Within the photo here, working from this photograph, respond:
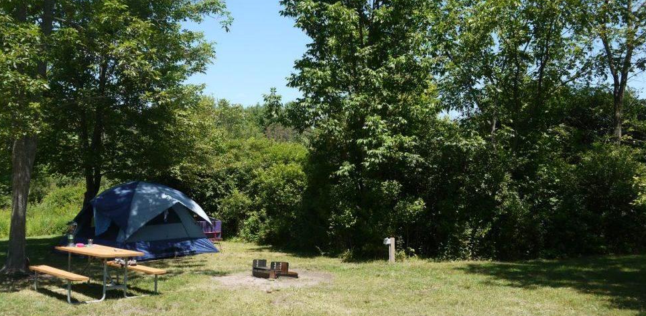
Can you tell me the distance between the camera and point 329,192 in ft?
44.3

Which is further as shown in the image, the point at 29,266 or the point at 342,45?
the point at 342,45

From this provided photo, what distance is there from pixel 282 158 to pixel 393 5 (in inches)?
331

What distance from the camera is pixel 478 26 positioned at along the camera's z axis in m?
13.2

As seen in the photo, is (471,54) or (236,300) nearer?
(236,300)

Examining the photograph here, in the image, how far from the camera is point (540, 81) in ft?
44.0

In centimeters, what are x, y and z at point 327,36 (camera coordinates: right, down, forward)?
(12, -332, 1323)

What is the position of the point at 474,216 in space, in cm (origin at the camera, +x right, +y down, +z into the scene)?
(394, 152, 1259)

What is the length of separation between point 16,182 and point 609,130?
19.1 m

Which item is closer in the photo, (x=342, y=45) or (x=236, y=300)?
(x=236, y=300)

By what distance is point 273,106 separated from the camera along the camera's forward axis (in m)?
13.5

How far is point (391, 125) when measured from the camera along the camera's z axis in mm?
12663

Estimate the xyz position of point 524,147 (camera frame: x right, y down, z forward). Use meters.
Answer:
(5.76, -0.31, 13.88)

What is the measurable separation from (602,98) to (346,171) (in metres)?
12.2

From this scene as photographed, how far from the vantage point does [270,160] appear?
59.8ft

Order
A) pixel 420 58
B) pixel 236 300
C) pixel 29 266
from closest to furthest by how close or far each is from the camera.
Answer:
1. pixel 236 300
2. pixel 29 266
3. pixel 420 58

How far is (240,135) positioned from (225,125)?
231 centimetres

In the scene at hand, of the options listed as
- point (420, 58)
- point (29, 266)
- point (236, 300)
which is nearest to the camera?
point (236, 300)

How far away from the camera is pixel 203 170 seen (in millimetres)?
17465

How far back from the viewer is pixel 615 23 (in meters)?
13.7

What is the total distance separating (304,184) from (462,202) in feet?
17.0

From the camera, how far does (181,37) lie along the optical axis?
12.4 meters

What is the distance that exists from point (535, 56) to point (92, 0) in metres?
11.3
